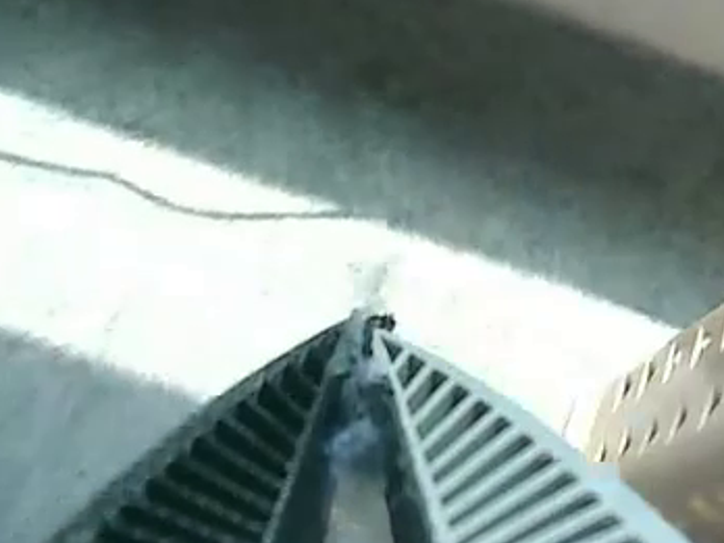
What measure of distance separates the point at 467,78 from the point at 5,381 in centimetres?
20.9

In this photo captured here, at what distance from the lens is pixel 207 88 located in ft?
1.150

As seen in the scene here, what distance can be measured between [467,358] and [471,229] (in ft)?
0.171

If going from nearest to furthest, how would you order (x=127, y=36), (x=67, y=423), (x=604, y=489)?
(x=604, y=489) < (x=67, y=423) < (x=127, y=36)

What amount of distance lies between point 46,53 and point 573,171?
0.205 m

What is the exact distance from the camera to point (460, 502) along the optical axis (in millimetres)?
98

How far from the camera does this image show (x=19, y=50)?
13.33 inches

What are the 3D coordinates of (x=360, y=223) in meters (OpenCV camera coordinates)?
(0.000, -0.017, 0.341)

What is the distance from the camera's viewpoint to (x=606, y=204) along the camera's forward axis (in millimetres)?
371

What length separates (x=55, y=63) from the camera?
0.340 meters

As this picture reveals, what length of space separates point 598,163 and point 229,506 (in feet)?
1.016

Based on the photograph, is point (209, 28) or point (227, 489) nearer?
point (227, 489)

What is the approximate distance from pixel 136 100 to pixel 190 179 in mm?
37

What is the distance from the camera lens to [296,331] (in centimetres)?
31.7

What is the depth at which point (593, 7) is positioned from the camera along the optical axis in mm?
401

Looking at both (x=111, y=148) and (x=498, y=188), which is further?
(x=498, y=188)

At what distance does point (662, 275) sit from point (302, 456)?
0.931 feet

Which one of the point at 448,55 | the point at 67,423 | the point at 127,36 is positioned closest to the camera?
the point at 67,423

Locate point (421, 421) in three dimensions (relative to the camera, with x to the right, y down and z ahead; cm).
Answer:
(0.7, 1.8, 11.3)

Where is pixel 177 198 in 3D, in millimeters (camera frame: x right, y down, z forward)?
(-63, -25, 328)

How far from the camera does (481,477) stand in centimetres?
10.2

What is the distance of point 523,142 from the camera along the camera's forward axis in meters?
0.375

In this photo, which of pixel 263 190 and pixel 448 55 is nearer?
pixel 263 190
